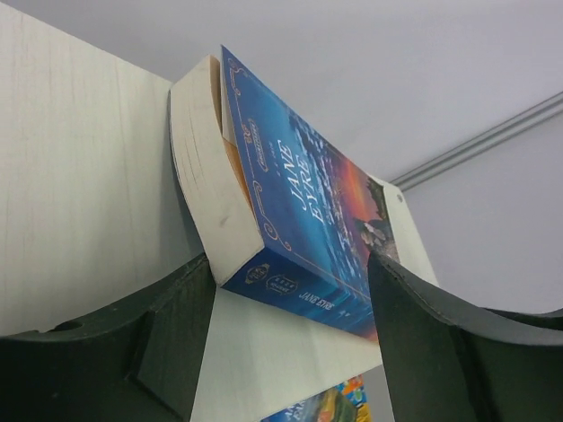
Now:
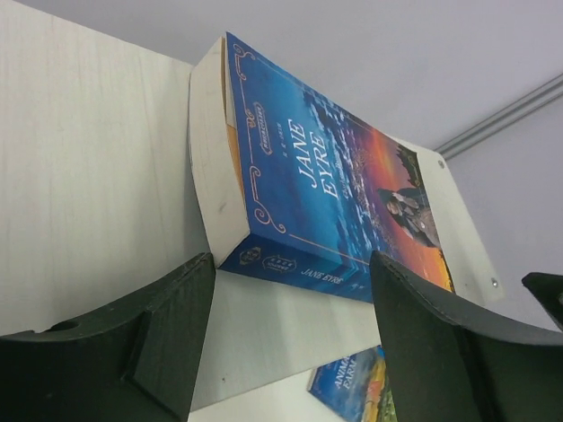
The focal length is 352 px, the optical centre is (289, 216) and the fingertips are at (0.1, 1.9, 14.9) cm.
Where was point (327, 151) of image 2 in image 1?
[311, 175]
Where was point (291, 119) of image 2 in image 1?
[280, 140]
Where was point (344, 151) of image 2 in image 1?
[324, 178]
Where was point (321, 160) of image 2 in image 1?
[307, 184]
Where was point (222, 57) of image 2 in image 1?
[213, 71]
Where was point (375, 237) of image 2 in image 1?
[356, 265]
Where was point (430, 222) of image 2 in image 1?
[395, 254]
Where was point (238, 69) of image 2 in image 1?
[233, 84]
